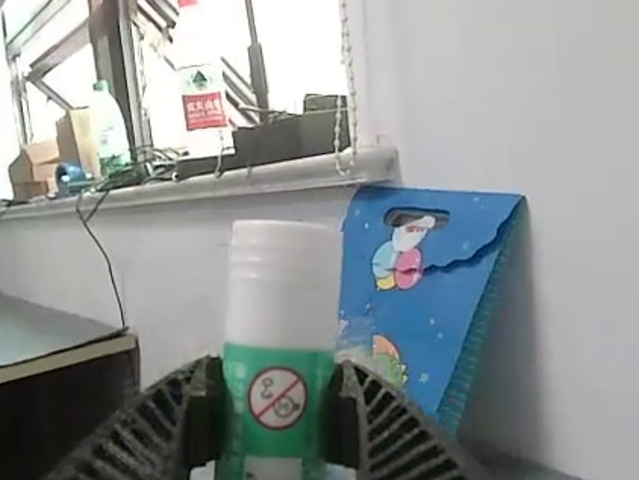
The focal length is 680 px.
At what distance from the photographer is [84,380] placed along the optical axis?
4.191 ft

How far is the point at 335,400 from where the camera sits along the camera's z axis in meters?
0.12

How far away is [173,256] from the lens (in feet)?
3.47

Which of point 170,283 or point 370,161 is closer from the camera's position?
point 370,161

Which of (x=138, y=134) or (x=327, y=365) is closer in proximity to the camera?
(x=327, y=365)

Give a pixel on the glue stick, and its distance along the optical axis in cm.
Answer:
(274,427), 12.4 cm

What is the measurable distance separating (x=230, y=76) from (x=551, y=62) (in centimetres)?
58.9

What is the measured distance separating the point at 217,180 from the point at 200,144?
0.16 metres

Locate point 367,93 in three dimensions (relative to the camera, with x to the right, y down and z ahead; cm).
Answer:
(4.6, -14.2, 66.3)

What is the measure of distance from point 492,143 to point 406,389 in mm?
208

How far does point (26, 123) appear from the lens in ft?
7.28

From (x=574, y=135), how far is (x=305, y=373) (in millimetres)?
424

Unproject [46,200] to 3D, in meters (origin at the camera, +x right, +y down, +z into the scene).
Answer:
(-0.599, -0.086, 1.498)

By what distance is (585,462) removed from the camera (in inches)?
20.50

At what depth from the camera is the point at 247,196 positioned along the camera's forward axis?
2.805 feet

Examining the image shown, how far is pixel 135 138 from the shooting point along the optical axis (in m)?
1.47

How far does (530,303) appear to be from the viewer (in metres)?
0.54

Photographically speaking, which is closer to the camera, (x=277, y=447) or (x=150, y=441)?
(x=150, y=441)
